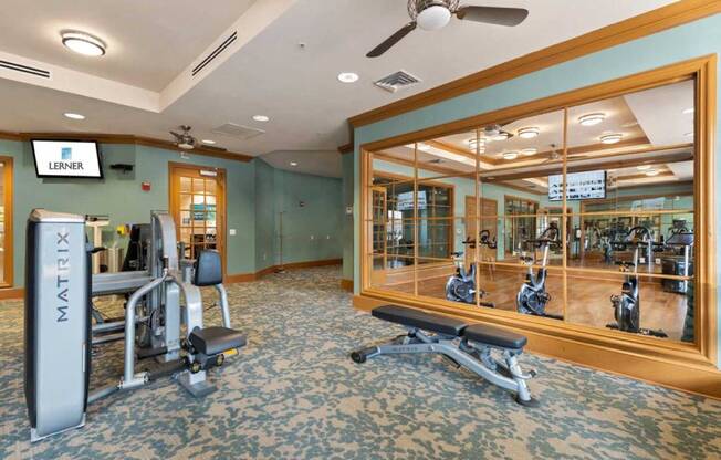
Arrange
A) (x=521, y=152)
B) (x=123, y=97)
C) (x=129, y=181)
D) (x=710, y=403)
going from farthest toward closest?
1. (x=521, y=152)
2. (x=129, y=181)
3. (x=123, y=97)
4. (x=710, y=403)

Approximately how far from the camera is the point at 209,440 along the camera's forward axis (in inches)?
72.9

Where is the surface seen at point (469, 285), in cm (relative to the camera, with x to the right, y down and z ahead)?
(163, 84, 482)

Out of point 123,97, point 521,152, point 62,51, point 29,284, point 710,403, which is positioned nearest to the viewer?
point 29,284

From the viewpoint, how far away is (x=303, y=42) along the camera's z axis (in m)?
2.82

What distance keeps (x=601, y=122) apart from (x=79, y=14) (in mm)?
6541

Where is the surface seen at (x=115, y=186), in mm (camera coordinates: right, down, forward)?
(-4337, -773, 5703)

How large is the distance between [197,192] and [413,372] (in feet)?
18.9

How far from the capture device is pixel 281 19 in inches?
99.3

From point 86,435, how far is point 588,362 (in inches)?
147

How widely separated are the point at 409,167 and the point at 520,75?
3786mm

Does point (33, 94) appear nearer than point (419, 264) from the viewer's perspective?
Yes

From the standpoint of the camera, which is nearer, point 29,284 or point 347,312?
point 29,284

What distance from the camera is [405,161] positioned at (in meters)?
6.54

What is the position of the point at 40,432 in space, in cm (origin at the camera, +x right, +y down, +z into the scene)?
(-182, 115, 183)

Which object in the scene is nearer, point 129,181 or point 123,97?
point 123,97

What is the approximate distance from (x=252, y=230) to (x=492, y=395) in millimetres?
6178

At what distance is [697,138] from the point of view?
239cm

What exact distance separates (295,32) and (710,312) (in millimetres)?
3826

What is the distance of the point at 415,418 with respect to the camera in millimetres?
2076

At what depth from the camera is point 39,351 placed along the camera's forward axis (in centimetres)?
176

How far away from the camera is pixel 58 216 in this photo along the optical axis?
182 centimetres

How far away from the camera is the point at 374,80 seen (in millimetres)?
3551
